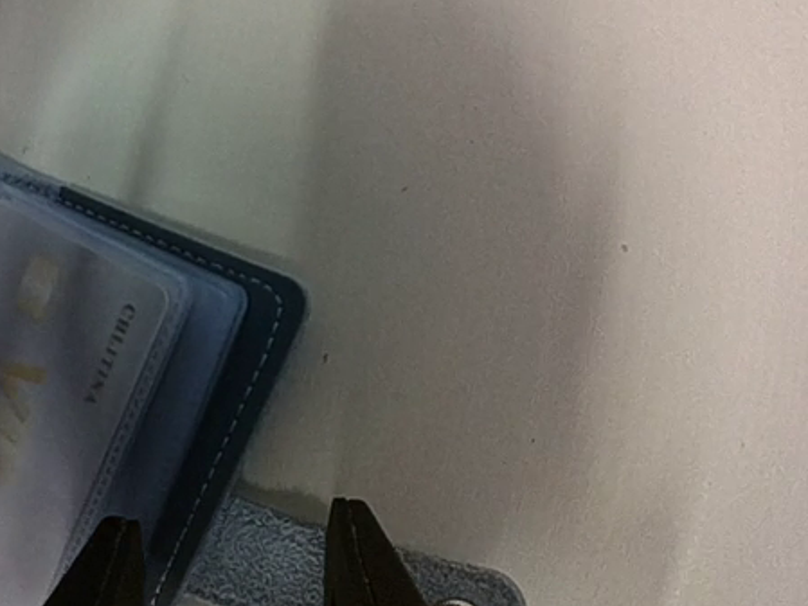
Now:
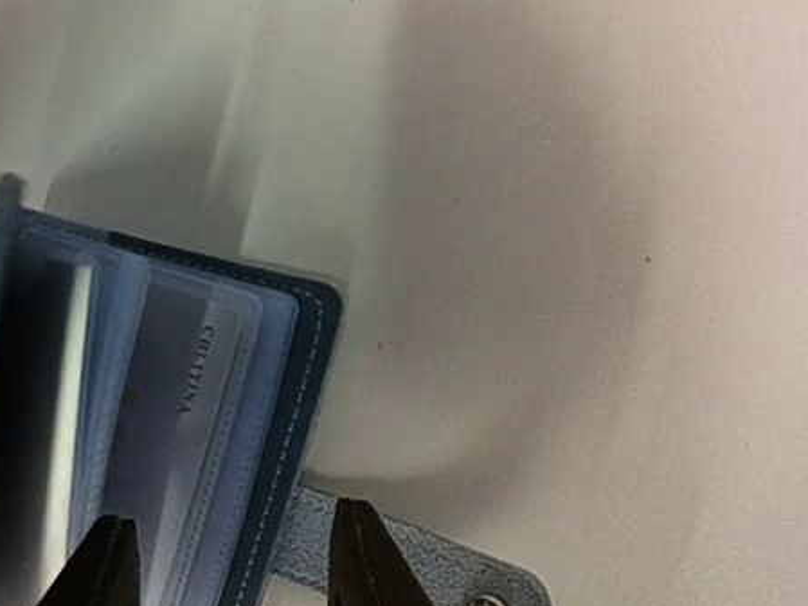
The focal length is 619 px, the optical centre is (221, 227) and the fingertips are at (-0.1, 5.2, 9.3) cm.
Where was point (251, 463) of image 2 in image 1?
[171, 465]
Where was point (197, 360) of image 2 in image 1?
[111, 344]
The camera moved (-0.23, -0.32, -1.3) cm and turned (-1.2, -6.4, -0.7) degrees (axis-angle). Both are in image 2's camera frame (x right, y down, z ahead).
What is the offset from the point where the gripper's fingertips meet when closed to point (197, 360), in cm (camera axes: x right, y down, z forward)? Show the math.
Same point in image 1: (111, 344)
Lens distortion: too large to triangulate
Depth by eye ~ 12.2 cm
Right of the camera = (x - centre x) * depth / focal length = (197 - 221) * 12.2 / 619 = -0.5 cm
Down from the camera = (y - centre y) * depth / focal length = (360 - 227) * 12.2 / 619 = 2.6 cm
Offset = (right, down, depth) - fingertips = (-0.5, 2.6, 12.2) - (-0.1, 5.2, 9.3) = (-0.4, -2.6, 2.9) cm
Between the fingers? no
